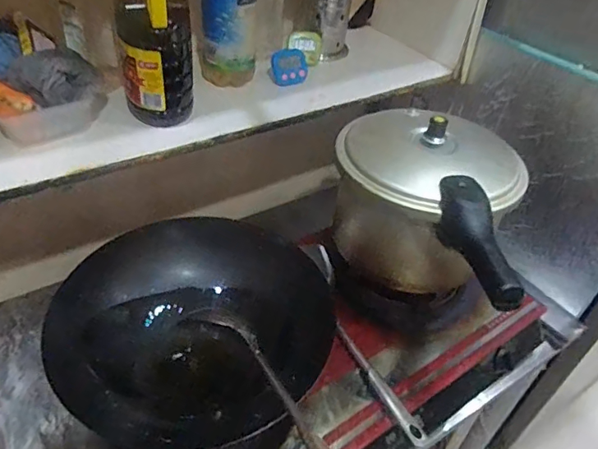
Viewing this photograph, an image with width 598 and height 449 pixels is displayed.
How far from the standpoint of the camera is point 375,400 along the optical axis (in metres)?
0.712

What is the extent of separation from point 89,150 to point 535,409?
1.171 m

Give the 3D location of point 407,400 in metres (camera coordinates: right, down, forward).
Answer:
(0.159, 0.259, 0.720)

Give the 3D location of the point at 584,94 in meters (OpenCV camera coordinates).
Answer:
(0.484, -0.220, 0.841)

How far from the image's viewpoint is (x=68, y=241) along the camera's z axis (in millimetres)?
1109

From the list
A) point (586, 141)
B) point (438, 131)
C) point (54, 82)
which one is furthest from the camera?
point (586, 141)

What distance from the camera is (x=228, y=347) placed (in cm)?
63.8

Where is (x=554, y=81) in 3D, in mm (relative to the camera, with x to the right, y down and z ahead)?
(450, -252, 874)

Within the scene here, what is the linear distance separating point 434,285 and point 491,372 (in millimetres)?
178

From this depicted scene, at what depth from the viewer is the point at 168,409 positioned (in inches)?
23.51

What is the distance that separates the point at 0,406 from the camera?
73.2cm

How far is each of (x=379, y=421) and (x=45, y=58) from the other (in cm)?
67.4

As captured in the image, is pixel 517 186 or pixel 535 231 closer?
pixel 517 186

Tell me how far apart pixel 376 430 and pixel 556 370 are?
0.687 metres

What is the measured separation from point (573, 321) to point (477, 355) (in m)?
0.308

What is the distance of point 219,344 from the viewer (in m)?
0.641

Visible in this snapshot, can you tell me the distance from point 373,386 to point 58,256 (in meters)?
0.778

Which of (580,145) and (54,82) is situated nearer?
(54,82)

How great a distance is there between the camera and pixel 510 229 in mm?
993

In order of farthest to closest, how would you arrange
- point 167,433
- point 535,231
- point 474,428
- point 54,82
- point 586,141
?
point 474,428, point 535,231, point 586,141, point 54,82, point 167,433

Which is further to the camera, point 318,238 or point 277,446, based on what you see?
point 318,238

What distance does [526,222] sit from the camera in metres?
0.971

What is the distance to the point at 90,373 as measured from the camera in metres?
0.595
